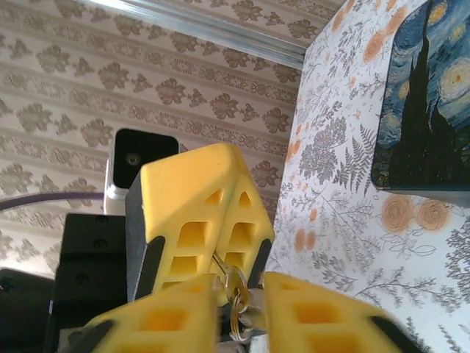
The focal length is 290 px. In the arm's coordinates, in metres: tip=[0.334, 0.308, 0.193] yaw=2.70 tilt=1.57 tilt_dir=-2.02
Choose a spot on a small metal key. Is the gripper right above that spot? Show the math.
Small metal key: pixel (234, 281)
Where the gripper would land: (240, 285)
Error right in the picture ≈ -0.012 m
Error up in the picture ≈ 0.013 m
Picture right, in the arm's axes = (cos(yaw), sin(yaw)) = (cos(2.70), sin(2.70)) = (-0.904, 0.427)
Picture up, in the arm's axes = (-sin(yaw), cos(yaw)) = (-0.427, -0.904)
Move = error right × picture right + error up × picture up = -0.012 × (-0.904, 0.427) + 0.013 × (-0.427, -0.904) = (0.005, -0.017) m
Target = tip + move = (0.334, 0.308) + (0.005, -0.017) = (0.339, 0.291) m
Length of the move = √(0.005² + (-0.017)²) = 0.018 m
Lined up (within 0.02 m)? 0.018 < 0.02, so yes
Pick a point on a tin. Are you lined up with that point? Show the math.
Tin: pixel (425, 104)
Where the gripper would land: (240, 285)
Error right in the picture ≈ 0.069 m
Error up in the picture ≈ 0.101 m
Picture right, in the arm's axes = (cos(yaw), sin(yaw)) = (cos(2.70), sin(2.70)) = (-0.904, 0.427)
Picture up, in the arm's axes = (-sin(yaw), cos(yaw)) = (-0.427, -0.904)
Move = error right × picture right + error up × picture up = 0.069 × (-0.904, 0.427) + 0.101 × (-0.427, -0.904) = (-0.106, -0.062) m
Target = tip + move = (0.334, 0.308) + (-0.106, -0.062) = (0.228, 0.246) m
Length of the move = √((-0.106)² + (-0.062)²) = 0.123 m
Lined up (within 0.02 m)? 0.123 ≥ 0.02, so no
